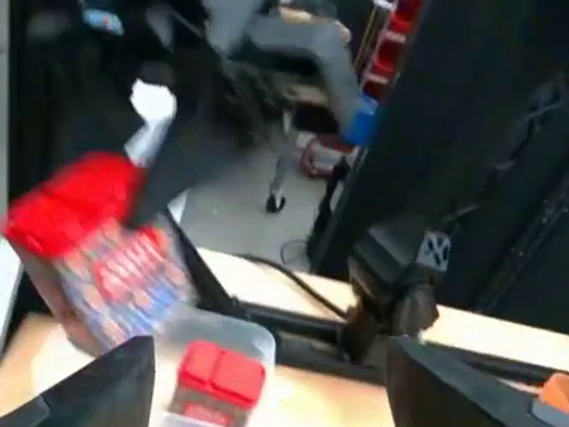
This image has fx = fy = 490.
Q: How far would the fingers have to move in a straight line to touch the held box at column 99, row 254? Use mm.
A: 118
